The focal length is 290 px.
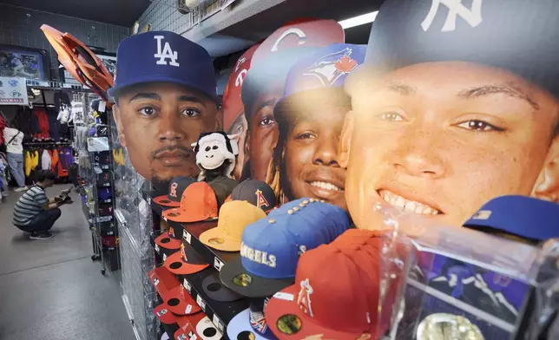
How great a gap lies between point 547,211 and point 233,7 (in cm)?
143

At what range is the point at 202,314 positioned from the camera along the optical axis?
1.59 meters

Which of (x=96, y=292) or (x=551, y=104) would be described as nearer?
(x=551, y=104)

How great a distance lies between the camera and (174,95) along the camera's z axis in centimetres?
227

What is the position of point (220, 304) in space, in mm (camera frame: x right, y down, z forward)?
(-231, 524, 1139)

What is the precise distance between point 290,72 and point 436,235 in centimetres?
111

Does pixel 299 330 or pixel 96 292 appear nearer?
pixel 299 330

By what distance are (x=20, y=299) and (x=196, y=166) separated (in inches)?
89.4

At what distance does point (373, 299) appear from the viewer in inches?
27.4

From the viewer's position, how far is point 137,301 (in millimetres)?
2445

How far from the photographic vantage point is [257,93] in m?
1.65

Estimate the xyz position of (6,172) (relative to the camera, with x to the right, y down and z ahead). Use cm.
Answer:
(-641, 5, 689)

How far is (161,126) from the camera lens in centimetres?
231

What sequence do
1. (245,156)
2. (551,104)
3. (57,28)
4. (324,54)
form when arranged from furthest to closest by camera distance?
(57,28) > (245,156) > (324,54) > (551,104)

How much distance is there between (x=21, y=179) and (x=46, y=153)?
2.64 ft

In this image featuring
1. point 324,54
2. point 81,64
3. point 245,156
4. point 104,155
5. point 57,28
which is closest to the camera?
point 324,54

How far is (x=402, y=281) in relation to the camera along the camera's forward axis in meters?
0.44

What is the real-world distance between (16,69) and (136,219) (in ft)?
21.1

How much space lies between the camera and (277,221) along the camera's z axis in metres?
0.99

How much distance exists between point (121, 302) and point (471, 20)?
3.39 m

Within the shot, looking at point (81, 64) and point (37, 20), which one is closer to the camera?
point (81, 64)

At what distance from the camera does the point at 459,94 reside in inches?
30.3

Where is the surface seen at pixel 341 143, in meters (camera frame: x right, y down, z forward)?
(0.25, -0.11, 1.17)
